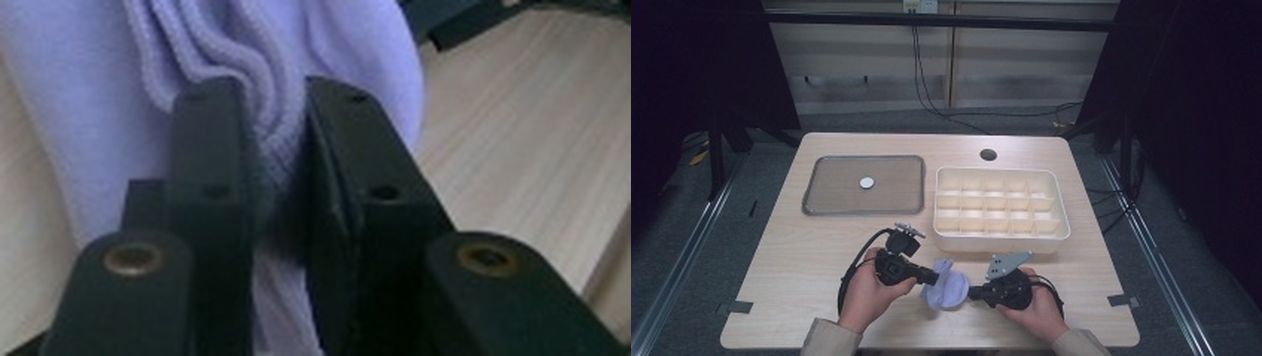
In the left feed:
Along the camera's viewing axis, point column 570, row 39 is 0.244m out.
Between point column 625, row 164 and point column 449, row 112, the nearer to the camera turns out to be point column 449, row 112.
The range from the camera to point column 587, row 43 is 0.248m.
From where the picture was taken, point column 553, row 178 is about 0.230m away.
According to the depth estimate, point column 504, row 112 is 0.224m from the camera.
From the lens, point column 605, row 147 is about 0.244m away.
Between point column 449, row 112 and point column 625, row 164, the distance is 0.069m.
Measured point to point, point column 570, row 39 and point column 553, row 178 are 0.047m apart.
